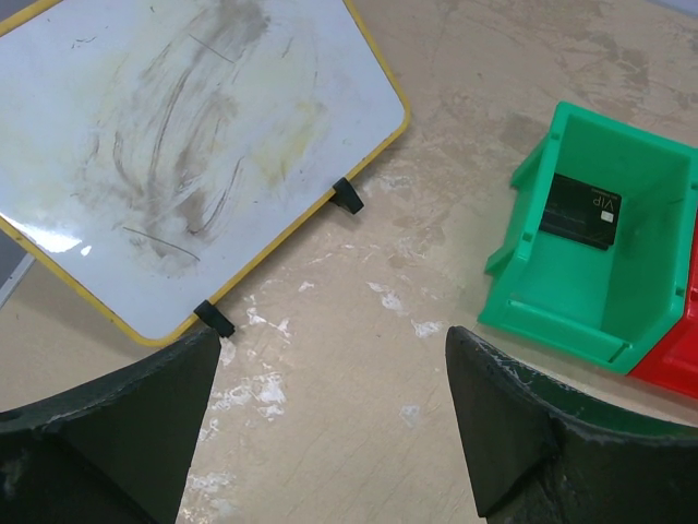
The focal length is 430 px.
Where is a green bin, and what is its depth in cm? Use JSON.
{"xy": [587, 300], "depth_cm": 36.7}
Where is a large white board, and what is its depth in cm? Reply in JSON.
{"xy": [172, 131], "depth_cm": 29.6}
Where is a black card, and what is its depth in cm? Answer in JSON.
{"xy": [582, 212], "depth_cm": 38.7}
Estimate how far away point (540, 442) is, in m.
0.08
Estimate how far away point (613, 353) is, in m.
0.32
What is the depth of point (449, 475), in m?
0.32
